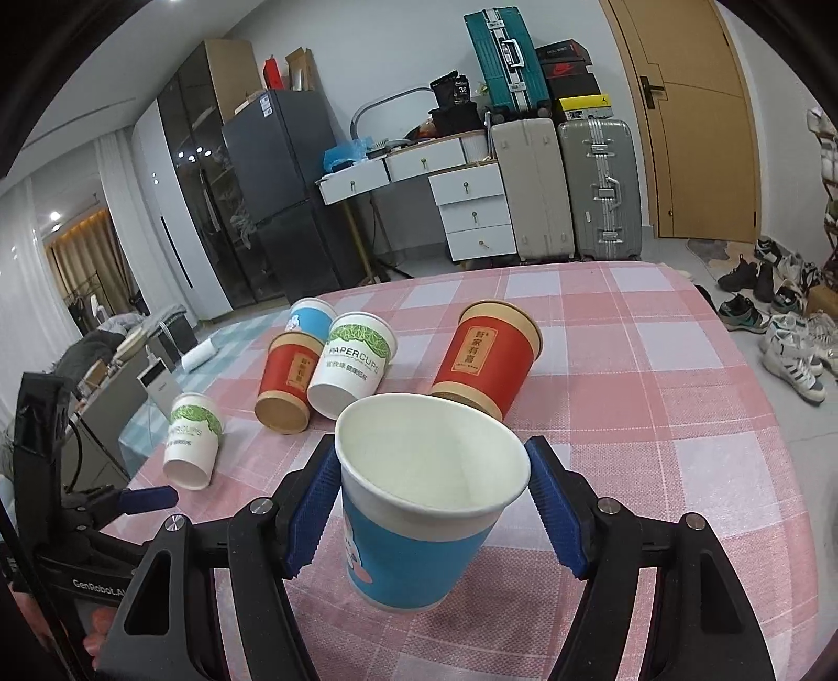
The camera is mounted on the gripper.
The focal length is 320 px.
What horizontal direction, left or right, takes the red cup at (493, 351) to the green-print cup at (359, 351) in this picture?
left

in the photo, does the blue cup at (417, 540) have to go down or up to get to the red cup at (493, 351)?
up

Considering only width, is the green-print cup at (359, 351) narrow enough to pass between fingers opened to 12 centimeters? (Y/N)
Y

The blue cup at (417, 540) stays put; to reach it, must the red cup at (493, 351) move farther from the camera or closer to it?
closer

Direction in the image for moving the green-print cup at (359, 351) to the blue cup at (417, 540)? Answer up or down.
down

